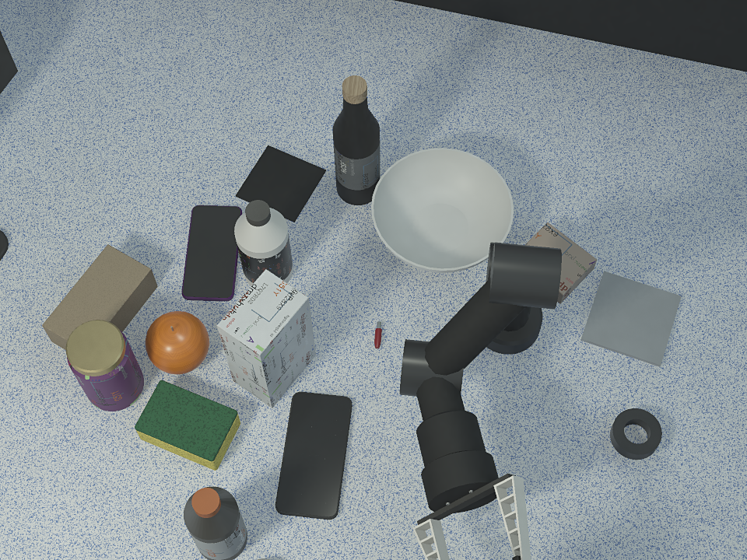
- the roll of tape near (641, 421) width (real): 0.2 feet.
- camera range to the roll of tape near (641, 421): 4.9 feet.
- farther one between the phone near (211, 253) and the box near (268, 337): The phone.
